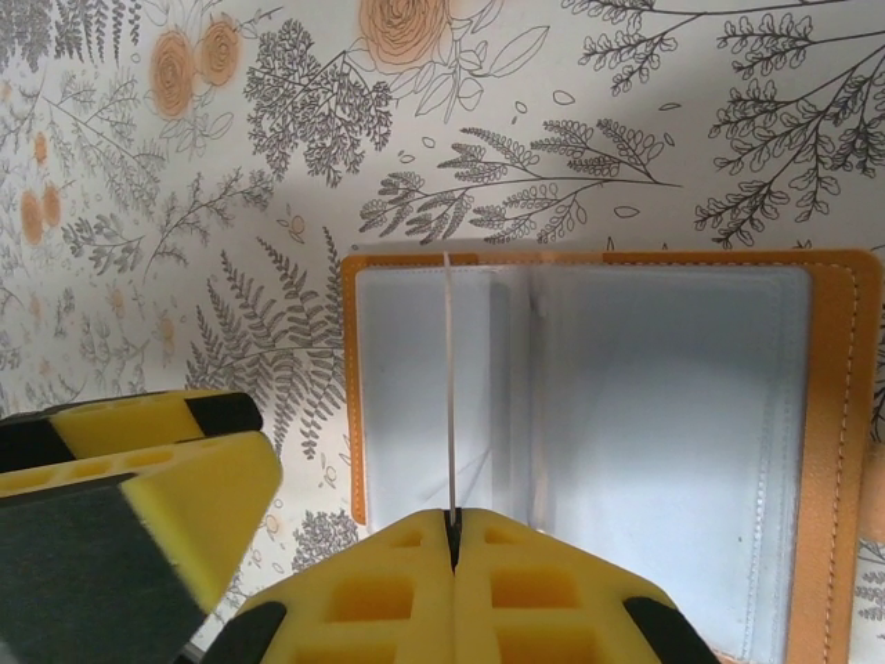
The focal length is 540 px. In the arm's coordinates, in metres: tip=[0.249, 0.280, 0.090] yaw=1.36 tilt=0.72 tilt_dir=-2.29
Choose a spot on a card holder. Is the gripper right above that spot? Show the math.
Card holder: pixel (658, 411)
Where the gripper would land: (594, 443)
Error right in the picture ~ 0.017 m
Error up in the picture ~ 0.011 m
Picture right, in the arm's axes = (cos(yaw), sin(yaw)) = (cos(1.36), sin(1.36)) = (0.209, 0.978)
Picture up, in the arm's axes = (-sin(yaw), cos(yaw)) = (-0.978, 0.209)
Move = error right * picture right + error up * picture up = 0.017 * (0.209, 0.978) + 0.011 * (-0.978, 0.209) = (-0.007, 0.019) m
Goal = tip + move = (0.249, 0.280) + (-0.007, 0.019) = (0.242, 0.299) m
Distance to move = sqrt((-0.007)**2 + 0.019**2) = 0.02025 m
Lined up (within 0.02 m)? 0.02025 >= 0.02, so no
